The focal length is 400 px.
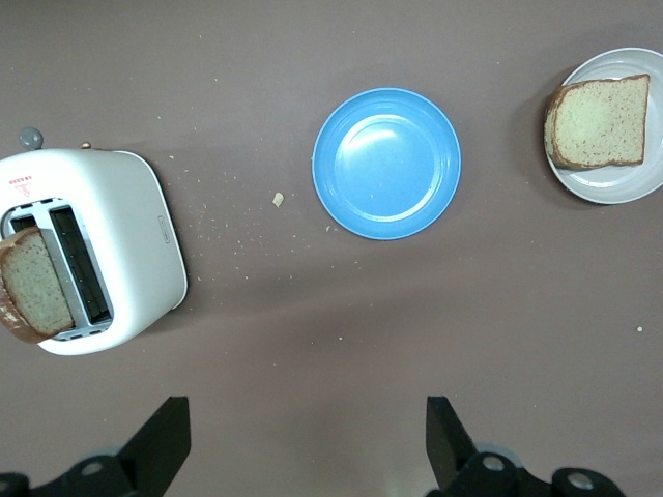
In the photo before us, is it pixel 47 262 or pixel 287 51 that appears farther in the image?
pixel 287 51

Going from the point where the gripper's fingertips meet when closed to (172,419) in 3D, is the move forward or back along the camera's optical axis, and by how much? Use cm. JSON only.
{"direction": "back", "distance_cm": 3.0}

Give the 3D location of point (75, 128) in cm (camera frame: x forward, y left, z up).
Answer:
(54.8, 35.8, 17.1)

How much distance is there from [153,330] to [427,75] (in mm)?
540

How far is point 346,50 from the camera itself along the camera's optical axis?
53.0 cm

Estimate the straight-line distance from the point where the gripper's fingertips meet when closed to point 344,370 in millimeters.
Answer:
470

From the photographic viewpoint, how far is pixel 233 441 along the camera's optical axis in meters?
0.64

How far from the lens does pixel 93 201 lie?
0.41 metres

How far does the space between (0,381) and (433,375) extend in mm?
673

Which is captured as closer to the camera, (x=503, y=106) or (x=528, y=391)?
(x=503, y=106)

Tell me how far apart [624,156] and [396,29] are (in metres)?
0.35

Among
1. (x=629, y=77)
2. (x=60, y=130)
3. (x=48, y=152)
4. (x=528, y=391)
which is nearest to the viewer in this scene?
(x=48, y=152)

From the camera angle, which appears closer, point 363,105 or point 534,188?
point 363,105

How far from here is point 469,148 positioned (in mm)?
555

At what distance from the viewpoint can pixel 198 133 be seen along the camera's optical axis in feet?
1.80

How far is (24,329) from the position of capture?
0.37m

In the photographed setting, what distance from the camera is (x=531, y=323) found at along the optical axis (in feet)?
1.98

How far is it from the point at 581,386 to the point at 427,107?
49.1 cm

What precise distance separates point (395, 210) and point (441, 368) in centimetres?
25.6

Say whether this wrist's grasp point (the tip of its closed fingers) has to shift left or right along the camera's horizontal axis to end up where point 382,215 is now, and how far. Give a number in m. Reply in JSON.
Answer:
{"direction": "right", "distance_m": 0.077}

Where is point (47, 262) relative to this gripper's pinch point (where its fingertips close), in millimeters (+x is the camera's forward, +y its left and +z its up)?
(253, 292, 52)

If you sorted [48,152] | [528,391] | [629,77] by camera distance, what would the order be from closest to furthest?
[48,152]
[629,77]
[528,391]

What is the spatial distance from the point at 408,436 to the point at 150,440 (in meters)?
0.60

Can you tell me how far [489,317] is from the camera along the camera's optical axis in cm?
60.1

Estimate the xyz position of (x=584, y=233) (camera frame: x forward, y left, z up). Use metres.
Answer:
(0.577, -0.362, 0.028)

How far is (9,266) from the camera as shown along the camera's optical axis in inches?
14.51

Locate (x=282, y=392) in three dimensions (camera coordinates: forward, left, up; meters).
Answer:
(0.625, 0.082, -0.219)
